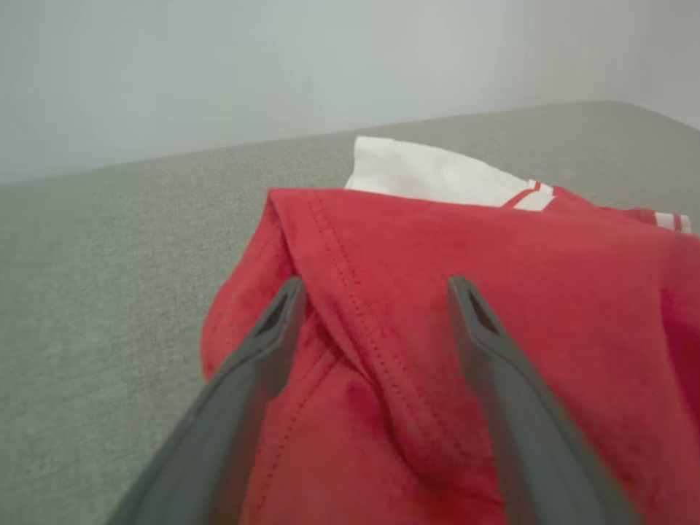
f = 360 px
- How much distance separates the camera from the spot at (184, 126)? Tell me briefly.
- Estimated at 17.8 inches.
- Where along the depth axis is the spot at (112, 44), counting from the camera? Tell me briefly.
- Looks like 14.9 inches.
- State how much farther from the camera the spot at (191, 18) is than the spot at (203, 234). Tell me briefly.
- by 7.1 inches
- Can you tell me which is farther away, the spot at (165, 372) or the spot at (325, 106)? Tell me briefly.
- The spot at (325, 106), I'd say.
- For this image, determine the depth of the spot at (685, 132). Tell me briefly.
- 16.0 inches or so.
